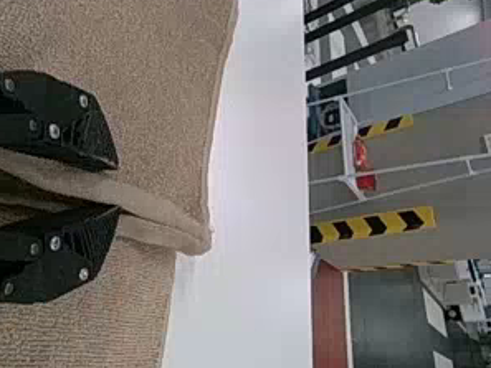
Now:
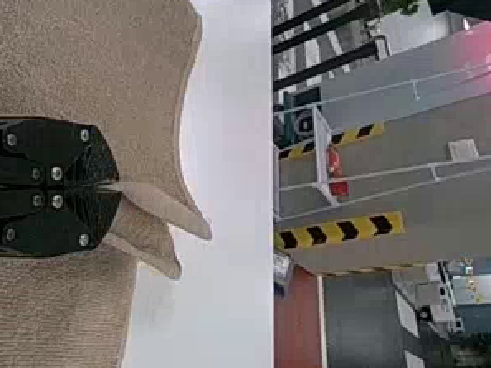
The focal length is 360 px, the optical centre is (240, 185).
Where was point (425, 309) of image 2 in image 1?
[454, 308]
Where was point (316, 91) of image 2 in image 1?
[342, 83]
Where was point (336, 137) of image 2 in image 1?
[363, 130]
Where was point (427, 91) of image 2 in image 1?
[459, 81]
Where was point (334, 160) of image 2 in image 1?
[362, 154]
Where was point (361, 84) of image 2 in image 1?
[389, 75]
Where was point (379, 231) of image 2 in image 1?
[409, 227]
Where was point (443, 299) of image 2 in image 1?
[474, 298]
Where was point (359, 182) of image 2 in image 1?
[388, 176]
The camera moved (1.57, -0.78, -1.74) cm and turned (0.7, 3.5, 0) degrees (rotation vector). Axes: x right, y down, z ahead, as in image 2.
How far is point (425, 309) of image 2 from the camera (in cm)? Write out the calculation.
Same point in image 1: (454, 308)
Lens distortion: small
With the camera's turn undone = (454, 308) rotated by (-0.7, -3.5, 0) degrees = (426, 309)
Shift in x = 426 - 425 = 1 px, too small to triangulate
Depth: about 743.4 cm
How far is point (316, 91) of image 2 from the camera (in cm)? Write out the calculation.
Same point in image 1: (342, 83)
Lens distortion: small
With the camera's turn undone = (342, 83) rotated by (-0.7, -3.5, 0) degrees = (318, 89)
Shift in x = 318 - 316 = 2 px, too small to triangulate
Depth: about 263.5 cm
